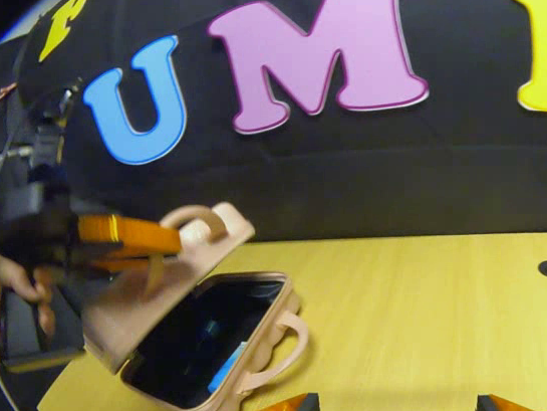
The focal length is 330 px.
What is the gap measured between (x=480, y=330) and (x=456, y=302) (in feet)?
0.248

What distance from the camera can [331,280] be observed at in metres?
0.598

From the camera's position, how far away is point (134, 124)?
0.709 metres

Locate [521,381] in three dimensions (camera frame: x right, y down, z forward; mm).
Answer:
(280, 235, 241)

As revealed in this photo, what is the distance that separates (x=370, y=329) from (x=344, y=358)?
0.233 feet

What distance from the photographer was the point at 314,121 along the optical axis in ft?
1.878

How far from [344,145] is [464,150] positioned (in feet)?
0.712

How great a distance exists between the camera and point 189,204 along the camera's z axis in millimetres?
823

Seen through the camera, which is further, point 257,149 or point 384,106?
point 257,149

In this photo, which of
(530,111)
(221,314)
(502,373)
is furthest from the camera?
(221,314)

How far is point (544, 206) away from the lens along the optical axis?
18.44 inches

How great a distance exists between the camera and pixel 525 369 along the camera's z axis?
0.254 metres

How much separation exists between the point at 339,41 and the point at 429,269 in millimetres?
492

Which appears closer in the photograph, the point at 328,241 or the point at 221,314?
the point at 221,314

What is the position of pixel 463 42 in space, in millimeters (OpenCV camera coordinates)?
(261, -318, 395)

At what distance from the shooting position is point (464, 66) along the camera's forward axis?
414mm

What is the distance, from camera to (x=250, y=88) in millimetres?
578

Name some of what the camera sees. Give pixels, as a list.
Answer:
- blue tube (228,366)
